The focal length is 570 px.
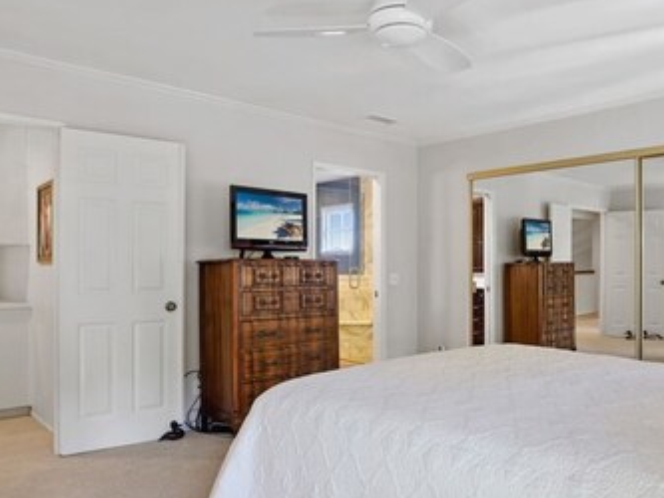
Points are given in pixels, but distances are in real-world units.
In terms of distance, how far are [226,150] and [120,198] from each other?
3.16 feet

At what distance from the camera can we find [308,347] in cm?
436

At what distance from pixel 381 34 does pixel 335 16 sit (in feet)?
1.51

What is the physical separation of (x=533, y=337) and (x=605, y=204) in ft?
4.17

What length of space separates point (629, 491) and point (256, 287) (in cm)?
323

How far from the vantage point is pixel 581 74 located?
3.66m

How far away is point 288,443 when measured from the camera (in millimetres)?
1820

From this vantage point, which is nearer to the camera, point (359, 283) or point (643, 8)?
point (643, 8)

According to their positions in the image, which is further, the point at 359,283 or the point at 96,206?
the point at 359,283

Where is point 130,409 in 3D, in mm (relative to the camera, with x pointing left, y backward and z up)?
(1338, -3942, -1086)

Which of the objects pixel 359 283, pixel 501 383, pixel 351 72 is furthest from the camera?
pixel 359 283

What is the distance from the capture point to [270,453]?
6.17 feet

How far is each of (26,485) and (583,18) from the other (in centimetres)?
384

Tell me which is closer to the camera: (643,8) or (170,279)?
(643,8)

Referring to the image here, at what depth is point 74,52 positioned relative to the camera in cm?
365

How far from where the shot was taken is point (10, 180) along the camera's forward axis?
5027mm

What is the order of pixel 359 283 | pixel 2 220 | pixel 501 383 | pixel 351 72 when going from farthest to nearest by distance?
pixel 359 283 → pixel 2 220 → pixel 351 72 → pixel 501 383

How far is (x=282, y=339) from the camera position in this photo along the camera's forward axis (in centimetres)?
420

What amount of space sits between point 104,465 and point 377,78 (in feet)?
9.77

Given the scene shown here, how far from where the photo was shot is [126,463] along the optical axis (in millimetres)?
3513

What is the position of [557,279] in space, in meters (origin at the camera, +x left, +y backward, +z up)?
(-1.90, -4.66, -0.26)

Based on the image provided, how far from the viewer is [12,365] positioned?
15.8ft

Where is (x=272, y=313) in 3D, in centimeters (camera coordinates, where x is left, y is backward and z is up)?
(42, -416, -47)
